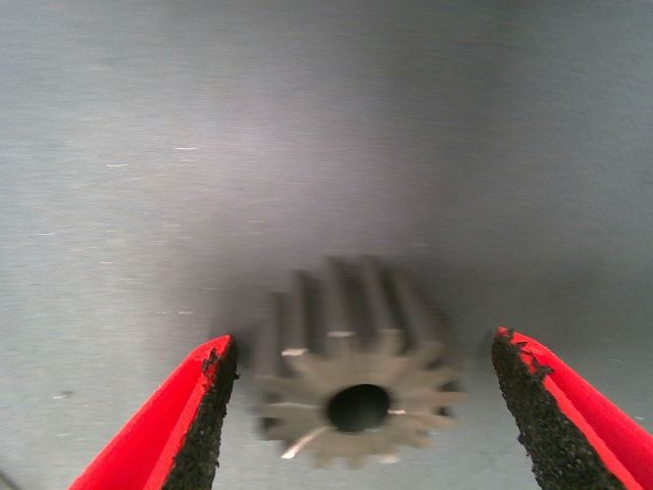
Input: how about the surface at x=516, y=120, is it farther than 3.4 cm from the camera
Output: yes
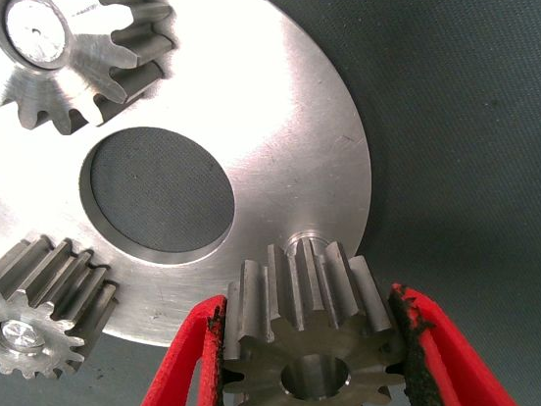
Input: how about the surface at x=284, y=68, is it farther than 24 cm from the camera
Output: no
